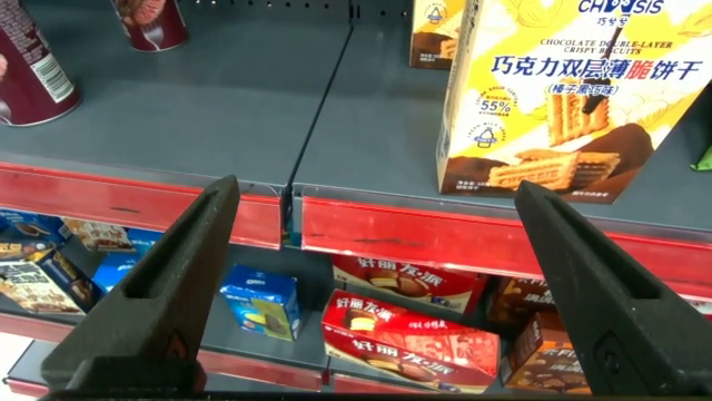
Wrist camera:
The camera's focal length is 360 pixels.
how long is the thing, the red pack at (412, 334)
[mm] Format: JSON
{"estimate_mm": 243}
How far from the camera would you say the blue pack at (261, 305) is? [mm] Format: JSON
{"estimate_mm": 547}
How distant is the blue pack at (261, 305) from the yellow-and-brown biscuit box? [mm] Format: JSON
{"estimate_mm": 480}
